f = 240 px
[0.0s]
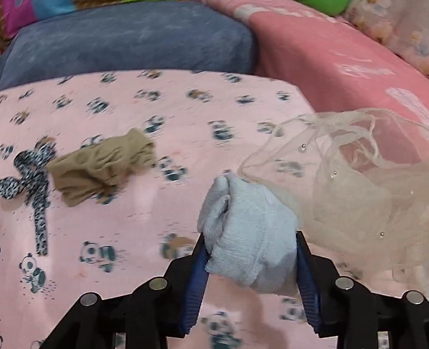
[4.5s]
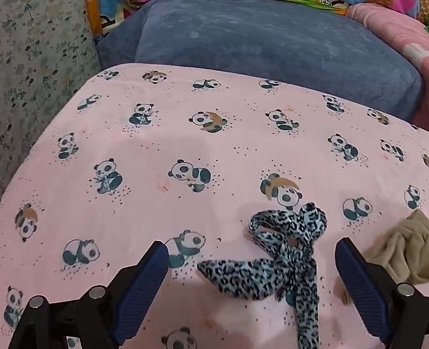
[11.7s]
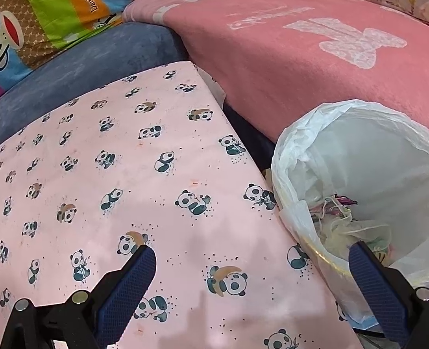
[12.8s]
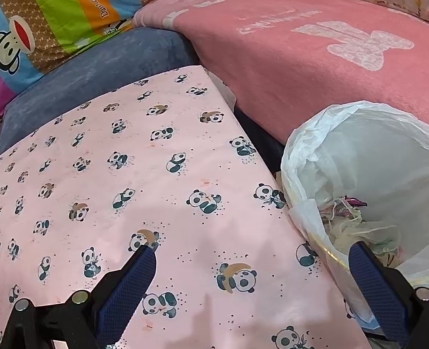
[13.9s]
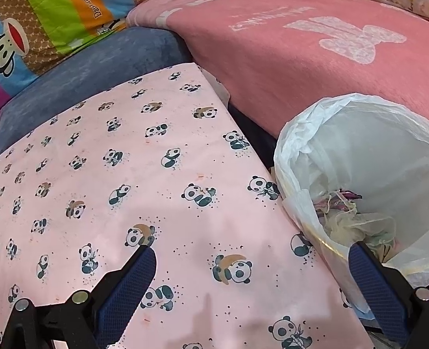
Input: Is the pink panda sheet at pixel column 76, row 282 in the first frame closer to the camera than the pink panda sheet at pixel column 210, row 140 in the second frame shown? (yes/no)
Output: yes
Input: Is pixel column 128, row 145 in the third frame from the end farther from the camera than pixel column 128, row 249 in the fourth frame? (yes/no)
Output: yes
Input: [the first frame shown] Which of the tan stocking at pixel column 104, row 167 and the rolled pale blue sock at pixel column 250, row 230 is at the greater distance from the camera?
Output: the tan stocking
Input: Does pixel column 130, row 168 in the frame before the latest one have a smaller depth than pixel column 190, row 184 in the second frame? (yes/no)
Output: no
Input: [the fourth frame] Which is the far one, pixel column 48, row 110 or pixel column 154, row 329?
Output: pixel column 48, row 110
